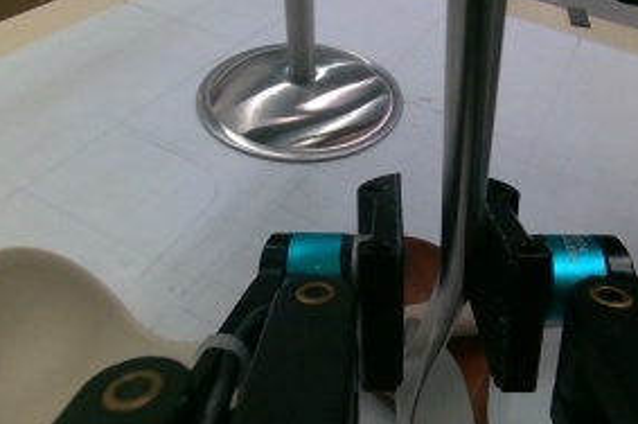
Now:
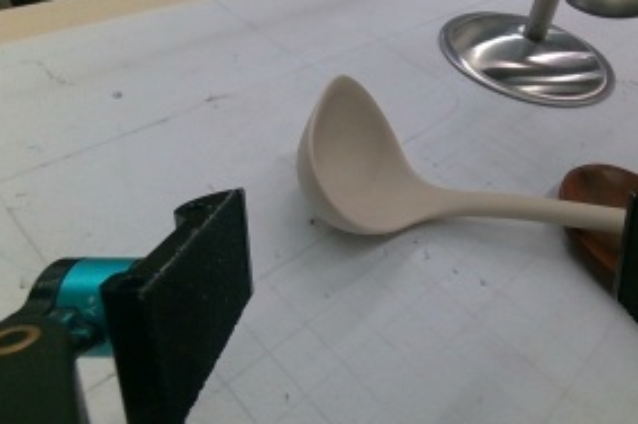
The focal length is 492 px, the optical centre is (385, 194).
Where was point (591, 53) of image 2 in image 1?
[374, 76]
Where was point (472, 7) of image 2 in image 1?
[240, 45]
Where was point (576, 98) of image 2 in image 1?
[357, 140]
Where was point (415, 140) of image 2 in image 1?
[159, 264]
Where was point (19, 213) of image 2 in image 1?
out of view
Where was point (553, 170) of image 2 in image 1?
hidden
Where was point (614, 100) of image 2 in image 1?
[401, 129]
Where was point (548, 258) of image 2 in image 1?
hidden
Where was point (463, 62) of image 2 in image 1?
[224, 129]
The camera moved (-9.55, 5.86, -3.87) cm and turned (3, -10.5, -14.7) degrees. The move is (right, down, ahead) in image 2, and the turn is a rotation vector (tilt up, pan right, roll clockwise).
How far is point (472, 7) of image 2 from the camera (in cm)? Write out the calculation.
Match in image 1: (240, 45)
Lens distortion: small
Corrected for the turn = (240, 45) rotated by (-3, 10.5, 14.7) degrees = (371, 57)
Parallax in x = 371 - 472 = -101 px
Pixels from centre = 371 - 385 = -14 px
Depth = (focal length * move right - pixels from centre * move ahead) / parallax = (492 * (-9.55) - (-14) * (-3.87)) / (-101) = (-4698.6 - 54.18) / (-101) = -4752.78 / (-101) = 47.1 cm
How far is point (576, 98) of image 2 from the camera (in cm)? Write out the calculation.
Match in image 1: (357, 140)
Lens distortion: small
Corrected for the turn = (357, 140) rotated by (-3, 10.5, 14.7) degrees = (458, 172)
Parallax in x = 458 - 576 = -118 px
Pixels from centre = 458 - 385 = 73 px
Depth = (focal length * move right - pixels from centre * move ahead) / parallax = (492 * (-9.55) - 73 * (-3.87)) / (-118) = (-4698.6 - (-282.51)) / (-118) = -4416.09 / (-118) = 37.4 cm
